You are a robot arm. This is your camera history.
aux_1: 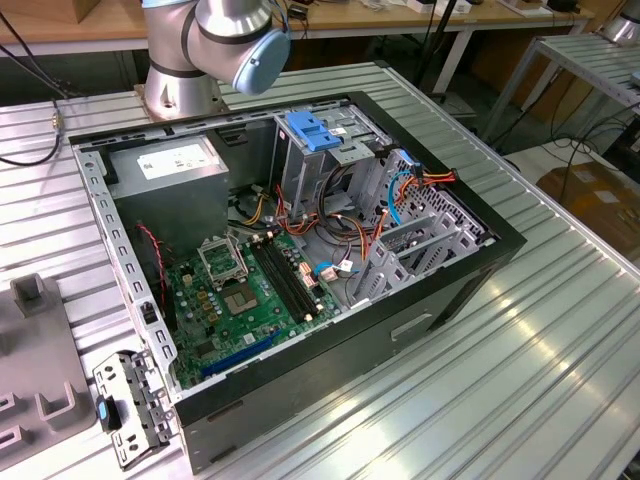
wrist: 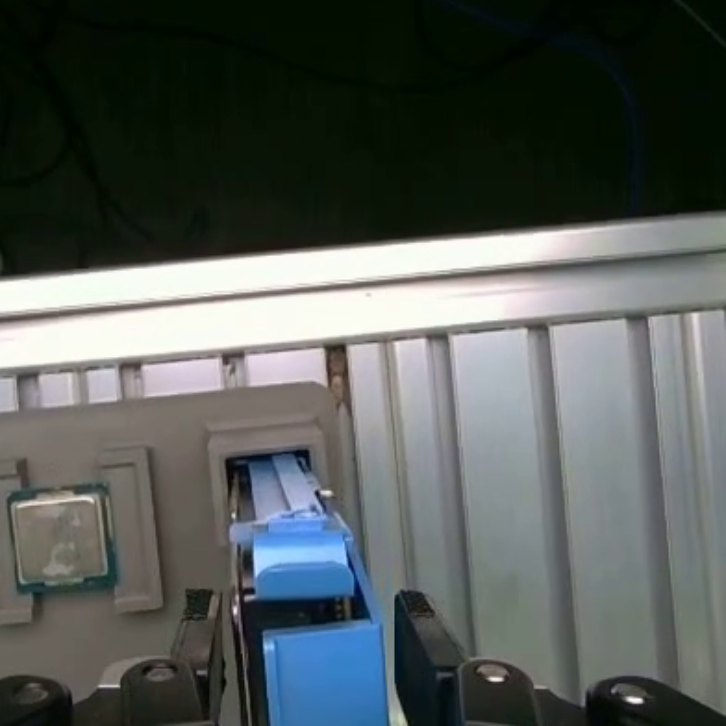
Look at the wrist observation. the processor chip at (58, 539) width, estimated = 3.7 cm
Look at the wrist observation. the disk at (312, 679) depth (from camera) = 12.4 cm
